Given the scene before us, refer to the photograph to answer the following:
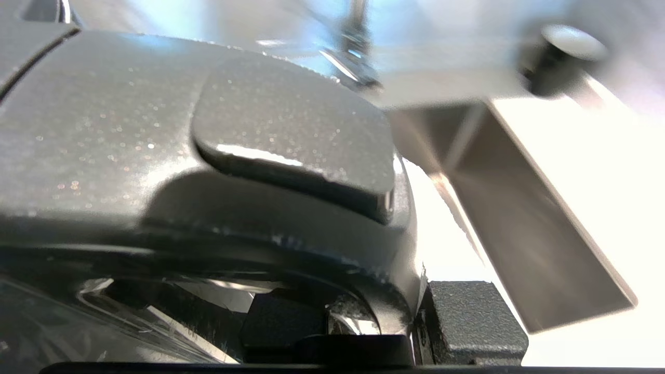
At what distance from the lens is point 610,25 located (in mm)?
549

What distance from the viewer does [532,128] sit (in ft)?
1.879

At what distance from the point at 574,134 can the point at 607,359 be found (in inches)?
14.46

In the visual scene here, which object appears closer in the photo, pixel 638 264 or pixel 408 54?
pixel 638 264

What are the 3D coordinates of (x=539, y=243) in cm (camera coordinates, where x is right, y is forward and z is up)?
(32.6, 53.5, -8.4)

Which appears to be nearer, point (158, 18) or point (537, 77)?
point (158, 18)

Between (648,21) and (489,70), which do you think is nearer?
(648,21)

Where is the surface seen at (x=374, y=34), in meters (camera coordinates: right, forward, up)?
(0.069, 0.587, 0.272)

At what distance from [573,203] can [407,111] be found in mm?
292

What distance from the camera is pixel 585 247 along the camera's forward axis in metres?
0.460

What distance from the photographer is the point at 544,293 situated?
53.3 centimetres

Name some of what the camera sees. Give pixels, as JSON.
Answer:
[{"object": "electric kettle", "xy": [156, 129]}]

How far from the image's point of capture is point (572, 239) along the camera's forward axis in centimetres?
47.7

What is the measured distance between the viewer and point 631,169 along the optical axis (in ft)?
1.722

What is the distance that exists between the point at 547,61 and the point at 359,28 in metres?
0.333

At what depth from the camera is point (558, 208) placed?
494 millimetres

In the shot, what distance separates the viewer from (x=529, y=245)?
55.4 centimetres

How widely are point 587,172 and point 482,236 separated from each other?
0.706 ft
